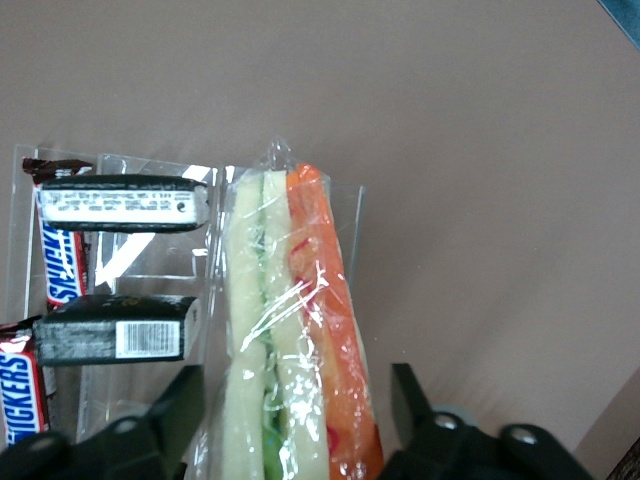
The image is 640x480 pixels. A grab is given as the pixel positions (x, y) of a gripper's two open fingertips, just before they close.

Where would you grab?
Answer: [[139, 158], [141, 248]]

